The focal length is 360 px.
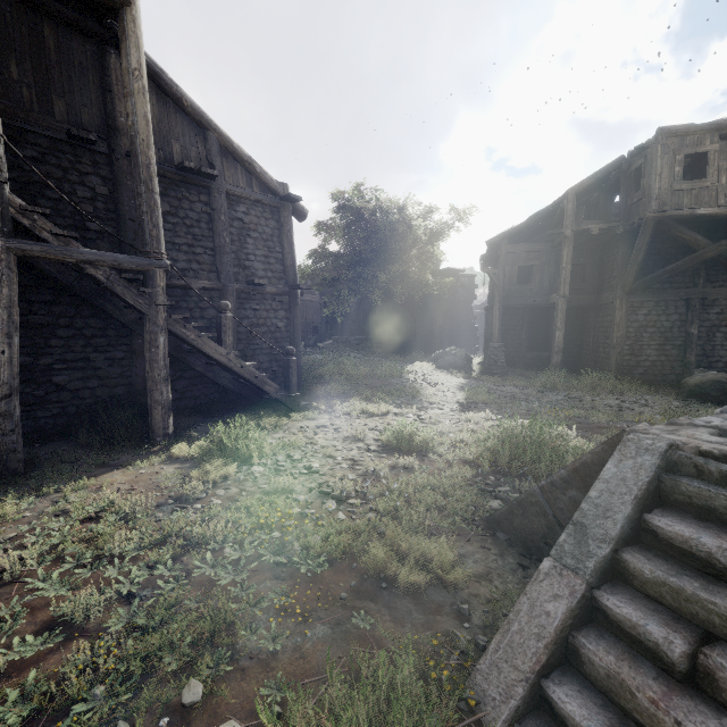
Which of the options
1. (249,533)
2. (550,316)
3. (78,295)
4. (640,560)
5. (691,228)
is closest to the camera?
(640,560)

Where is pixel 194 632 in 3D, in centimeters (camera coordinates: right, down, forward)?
(-133, 211, 286)

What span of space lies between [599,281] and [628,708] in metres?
19.8

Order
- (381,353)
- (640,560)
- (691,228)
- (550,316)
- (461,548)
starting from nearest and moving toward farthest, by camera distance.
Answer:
(640,560) → (461,548) → (691,228) → (550,316) → (381,353)

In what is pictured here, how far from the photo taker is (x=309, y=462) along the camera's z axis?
259 inches

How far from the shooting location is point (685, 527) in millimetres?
2346

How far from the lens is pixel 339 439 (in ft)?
26.2

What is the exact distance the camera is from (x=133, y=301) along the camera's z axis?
7207 mm

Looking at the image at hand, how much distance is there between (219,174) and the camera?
10.5 metres

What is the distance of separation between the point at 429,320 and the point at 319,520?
29.7 metres

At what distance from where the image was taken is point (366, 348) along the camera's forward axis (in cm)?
2944

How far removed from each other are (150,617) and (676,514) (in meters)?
4.08

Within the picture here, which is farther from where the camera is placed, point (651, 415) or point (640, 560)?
point (651, 415)

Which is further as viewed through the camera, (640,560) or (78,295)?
(78,295)

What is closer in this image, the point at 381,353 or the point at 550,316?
the point at 550,316

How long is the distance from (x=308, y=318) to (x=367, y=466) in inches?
1547

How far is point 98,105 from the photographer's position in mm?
8453

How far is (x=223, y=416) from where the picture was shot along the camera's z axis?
32.7 feet

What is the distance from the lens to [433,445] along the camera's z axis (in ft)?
24.1

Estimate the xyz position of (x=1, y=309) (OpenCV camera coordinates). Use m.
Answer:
(-5.73, -0.86, 5.76)

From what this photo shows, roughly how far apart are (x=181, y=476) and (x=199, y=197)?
8.05 m

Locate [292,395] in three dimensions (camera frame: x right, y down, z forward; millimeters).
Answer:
(-1959, 893, 10031)

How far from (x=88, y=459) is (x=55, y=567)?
360 centimetres
